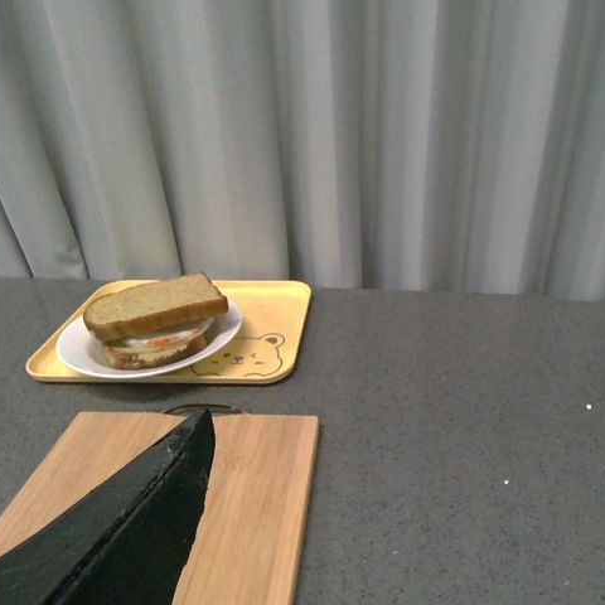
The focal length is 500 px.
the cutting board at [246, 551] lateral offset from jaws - left 9.7 cm
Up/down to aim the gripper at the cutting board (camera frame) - down
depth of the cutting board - 36.1 cm
